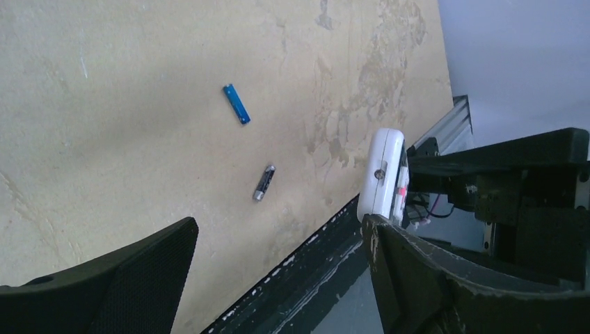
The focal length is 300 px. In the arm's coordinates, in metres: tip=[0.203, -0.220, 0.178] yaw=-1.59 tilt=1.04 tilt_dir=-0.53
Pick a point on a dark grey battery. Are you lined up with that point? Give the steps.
Dark grey battery: at (269, 172)
Going straight down, the gripper lands at: (173, 195)
Offset right in the picture ≈ 0.104 m
Offset up in the picture ≈ 0.022 m
Picture right, in the arm's axes = (cos(yaw), sin(yaw)) = (cos(-1.59), sin(-1.59)) = (-0.019, -1.000)
Picture up, in the arm's axes = (-sin(yaw), cos(yaw)) = (1.000, -0.019)
Move = offset right × picture right + offset up × picture up = 0.104 × (-0.019, -1.000) + 0.022 × (1.000, -0.019) = (0.020, -0.104) m
Goal = tip + move = (0.203, -0.220) + (0.020, -0.104) = (0.223, -0.324) m
Length of the move = √(0.020² + (-0.104)²) = 0.106 m
Lined up (within 0.02 m)? 0.106 ≥ 0.02, so no
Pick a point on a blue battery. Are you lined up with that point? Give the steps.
Blue battery: at (230, 92)
Going straight down, the gripper lands at: (173, 195)
Offset right in the picture ≈ 0.052 m
Offset up in the picture ≈ 0.103 m
Picture right, in the arm's axes = (cos(yaw), sin(yaw)) = (cos(-1.59), sin(-1.59)) = (-0.019, -1.000)
Picture up, in the arm's axes = (-sin(yaw), cos(yaw)) = (1.000, -0.019)
Move = offset right × picture right + offset up × picture up = 0.052 × (-0.019, -1.000) + 0.103 × (1.000, -0.019) = (0.102, -0.054) m
Goal = tip + move = (0.203, -0.220) + (0.102, -0.054) = (0.305, -0.274) m
Length of the move = √(0.102² + (-0.054)²) = 0.115 m
Lined up (within 0.02 m)? 0.115 ≥ 0.02, so no
